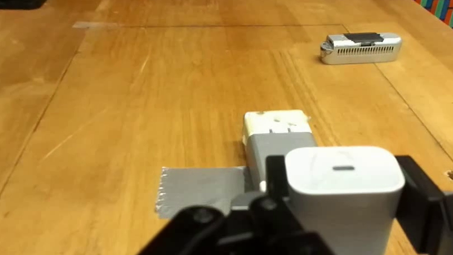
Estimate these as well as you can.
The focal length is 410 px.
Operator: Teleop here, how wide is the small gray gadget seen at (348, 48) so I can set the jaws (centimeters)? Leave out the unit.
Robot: 3.0
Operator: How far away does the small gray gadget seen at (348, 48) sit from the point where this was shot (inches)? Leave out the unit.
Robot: 16.5
